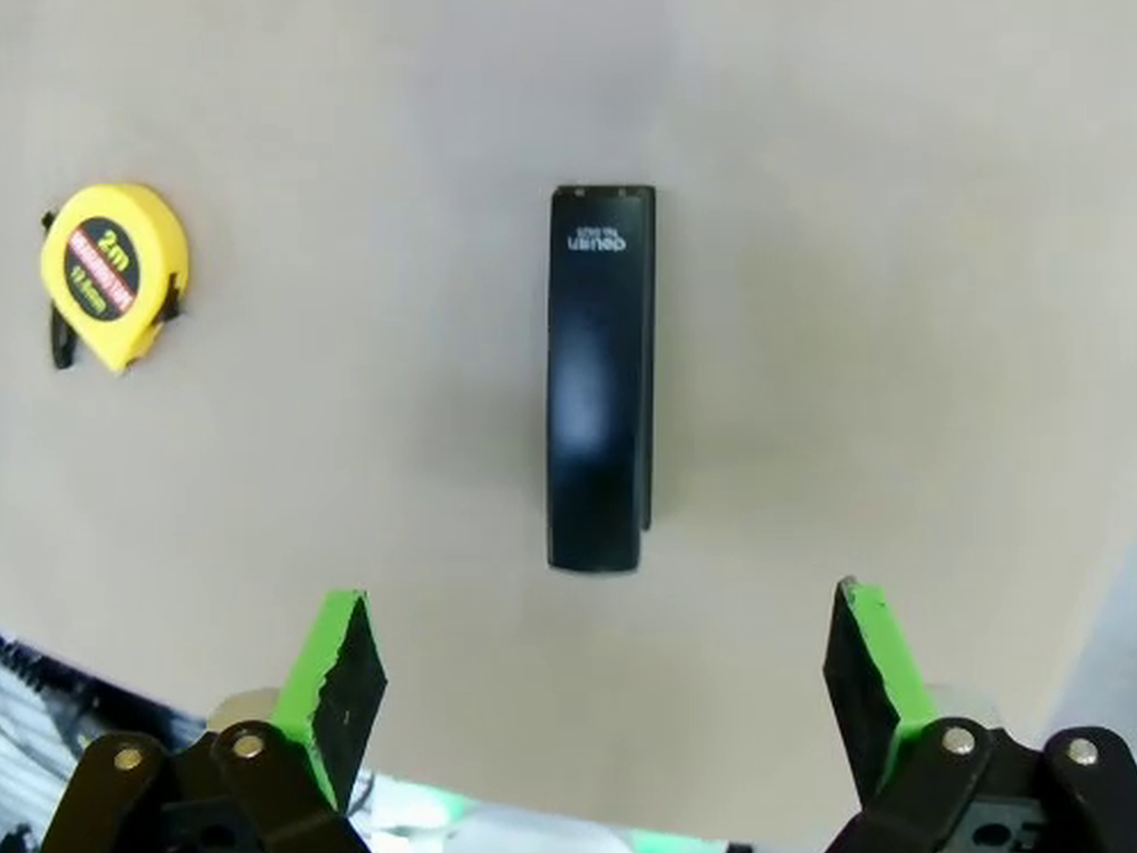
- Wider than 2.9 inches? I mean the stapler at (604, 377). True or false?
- False
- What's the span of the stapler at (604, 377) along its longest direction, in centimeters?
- Roughly 11.4 centimeters at its longest.
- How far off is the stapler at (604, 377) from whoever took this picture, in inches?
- It's roughly 9.4 inches from the lens.
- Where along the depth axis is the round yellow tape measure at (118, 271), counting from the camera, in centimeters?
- The depth is 26.9 centimeters.
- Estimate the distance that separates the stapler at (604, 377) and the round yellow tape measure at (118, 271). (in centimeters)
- Around 18.3 centimeters.
